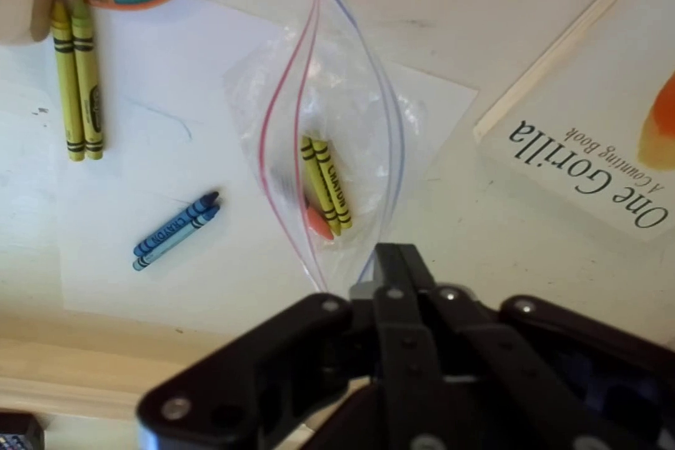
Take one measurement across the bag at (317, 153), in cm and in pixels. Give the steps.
Real size ≈ 9.6 cm
Edges: (259, 185), (399, 109)
Apparent size = √((399 - 259)² + (185 - 109)²) = 159 px
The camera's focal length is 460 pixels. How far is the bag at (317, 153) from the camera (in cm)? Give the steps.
Depth = focal length · real size / apparent size = 460 · 9.6 / 159 = 27.8 cm
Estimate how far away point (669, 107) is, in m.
0.24
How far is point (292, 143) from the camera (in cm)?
26.6
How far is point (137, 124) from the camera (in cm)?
25.6
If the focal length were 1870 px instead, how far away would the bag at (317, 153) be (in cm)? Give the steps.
Depth = focal length · real size / apparent size = 1870 · 9.6 / 159 = 112.9 cm
